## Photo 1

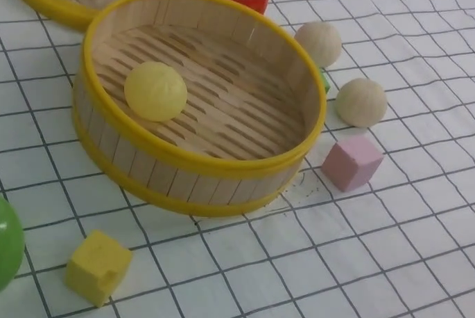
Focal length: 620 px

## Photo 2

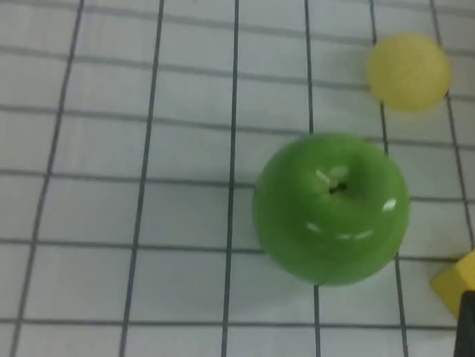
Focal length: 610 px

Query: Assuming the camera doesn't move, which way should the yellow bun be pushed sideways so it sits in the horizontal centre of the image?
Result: Left.
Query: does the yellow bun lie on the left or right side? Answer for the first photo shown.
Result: Left.
